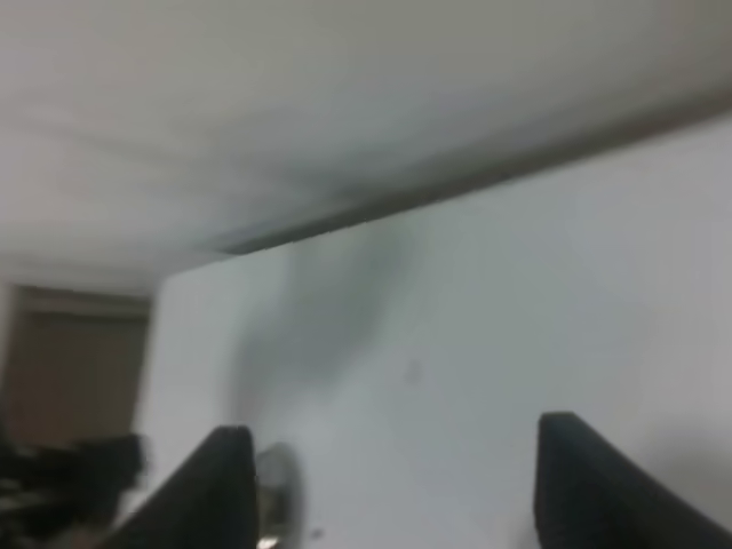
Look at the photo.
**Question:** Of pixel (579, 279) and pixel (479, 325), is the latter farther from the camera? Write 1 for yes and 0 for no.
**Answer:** 1

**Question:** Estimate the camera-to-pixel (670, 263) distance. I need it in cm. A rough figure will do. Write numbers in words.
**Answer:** twenty-nine centimetres

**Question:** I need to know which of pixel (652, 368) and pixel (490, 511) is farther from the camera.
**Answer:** pixel (490, 511)

